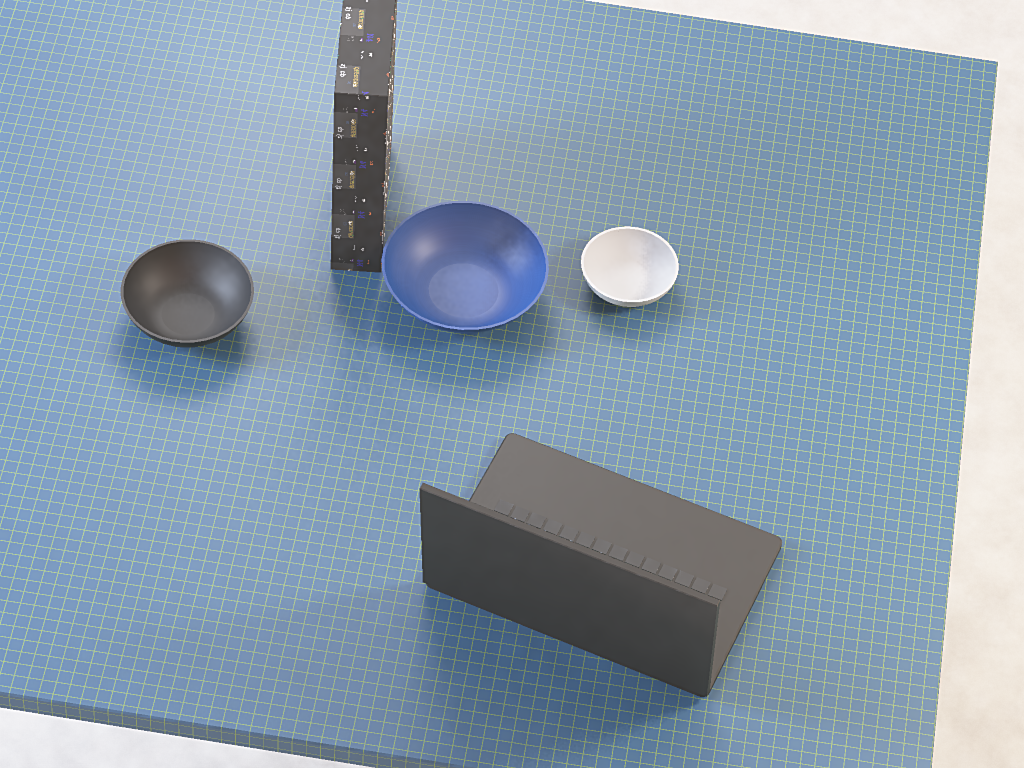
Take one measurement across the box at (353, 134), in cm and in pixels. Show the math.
True size ≈ 6.2 cm
Opposite edges: (333, 134), (391, 136)
Size in the image = √((391 - 333)² + (136 - 134)²) = 58 px
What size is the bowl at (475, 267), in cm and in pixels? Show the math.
True size ≈ 18.5 cm
Opposite edges: (382, 267), (548, 267)
Size in the image = 548 - 382 = 166 px
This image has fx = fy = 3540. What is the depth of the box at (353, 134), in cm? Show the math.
Depth = focal length · true size / size in the image = 3540 · 6.2 / 58 = 378.4 cm
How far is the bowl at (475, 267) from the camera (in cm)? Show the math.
Depth = focal length · true size / size in the image = 3540 · 18.5 / 166 = 394.5 cm
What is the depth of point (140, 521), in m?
3.760
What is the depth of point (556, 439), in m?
3.855
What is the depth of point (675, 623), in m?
3.550
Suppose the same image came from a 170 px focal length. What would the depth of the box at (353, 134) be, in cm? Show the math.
Depth = focal length · true size / size in the image = 170 · 6.2 / 58 = 18.2 cm
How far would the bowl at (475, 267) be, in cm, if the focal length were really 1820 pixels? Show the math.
Depth = focal length · true size / size in the image = 1820 · 18.5 / 166 = 202.8 cm
